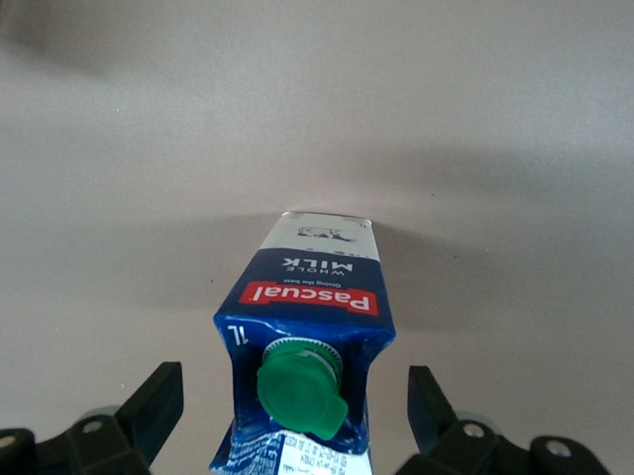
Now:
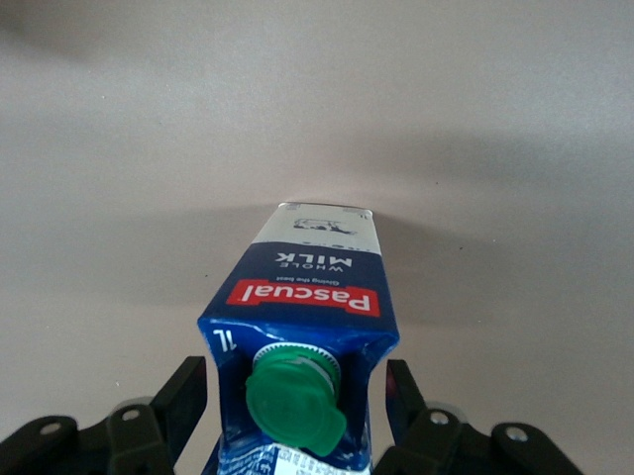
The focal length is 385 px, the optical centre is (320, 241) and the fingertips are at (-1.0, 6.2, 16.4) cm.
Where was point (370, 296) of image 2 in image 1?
[370, 297]
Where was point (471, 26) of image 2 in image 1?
[464, 49]
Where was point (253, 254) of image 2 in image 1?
[261, 259]
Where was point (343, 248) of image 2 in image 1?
[344, 255]
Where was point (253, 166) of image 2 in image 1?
[258, 177]
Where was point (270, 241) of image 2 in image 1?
[277, 248]
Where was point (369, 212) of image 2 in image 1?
[368, 221]
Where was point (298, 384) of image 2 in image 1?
[304, 374]
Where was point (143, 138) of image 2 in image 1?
[154, 149]
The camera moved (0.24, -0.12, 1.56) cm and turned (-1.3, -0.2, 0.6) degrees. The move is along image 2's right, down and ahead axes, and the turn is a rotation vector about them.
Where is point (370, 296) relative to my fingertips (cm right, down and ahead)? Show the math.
Match in image 1: (370, 297)
Lens distortion: small
With the camera's turn undone = (370, 297) rotated by (1.3, 0.2, -0.6) degrees = (372, 288)
Shift in y = 288 - 296 = -8 px, too small to triangulate
Depth ~ 15.2 cm
Right of the camera = (x - centre x) * depth / focal length = (370 - 320) * 15.2 / 385 = 2.0 cm
Down from the camera = (y - centre y) * depth / focal length = (296 - 241) * 15.2 / 385 = 2.2 cm
From the fingertips = (right, down, depth) - fingertips = (2.0, 2.2, 15.2) - (-1.0, 6.2, 16.4) = (3.0, -4.0, -1.2) cm
Between the fingers? no
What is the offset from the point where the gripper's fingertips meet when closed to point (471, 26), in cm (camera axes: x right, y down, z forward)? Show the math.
Match in image 1: (464, 49)
Lens distortion: small
With the camera's turn undone = (464, 49) rotated by (1.3, 0.2, -0.6) degrees = (465, 36)
Shift in y = 36 - 26 = 10 px
Pixels from centre = 36 - 241 = -205 px
Depth = (focal length * move down - pixels from centre * move ahead) / shift = (385 * (-0.12) - (-205) * 1.56) / 10 = (-46.2 - (-319.8)) / 10 = 273.6 / 10 = 27.4 cm
Right of the camera ~ 10.9 cm
Down from the camera ~ -15.5 cm
From the fingertips = (right, down, depth) - fingertips = (10.9, -15.5, 27.4) - (-1.0, 6.2, 16.4) = (11.9, -21.7, 11.0) cm
Between the fingers? no
